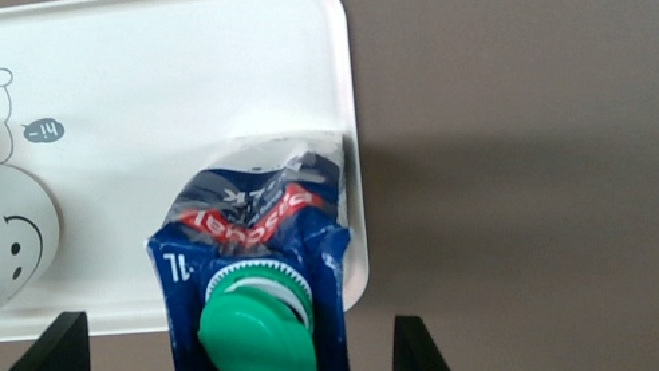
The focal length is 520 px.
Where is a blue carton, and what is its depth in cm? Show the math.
Location: (264, 247)
Edge pixels: (164, 301), (342, 296)
Apparent size = √((342 − 164)² + (301 − 296)²) = 178 px
Physical size ≈ 5.1 cm
Distance from the camera = focal length × physical size ÷ apparent size = 520 × 5.1 ÷ 178 = 14.9 cm
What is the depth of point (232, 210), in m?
0.17
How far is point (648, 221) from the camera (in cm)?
32.2
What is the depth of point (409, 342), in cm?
13.3
